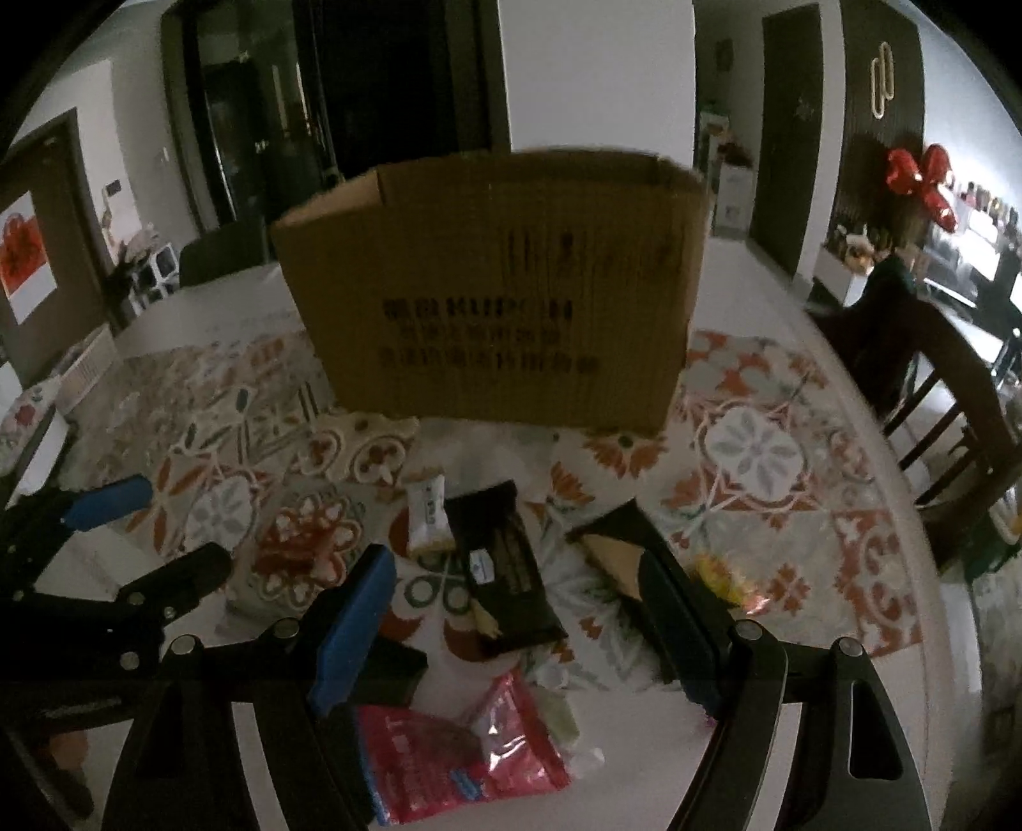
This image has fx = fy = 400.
Which is the shorter object by length in real life, the black cheese cracker packet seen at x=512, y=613 or the cardboard box seen at x=519, y=287?
[A] the cardboard box
[B] the black cheese cracker packet
Answer: [B]
The direction from the cardboard box seen at x=519, y=287 to the black cheese cracker packet in the image: down or up?
[A] down
[B] up
Answer: [A]
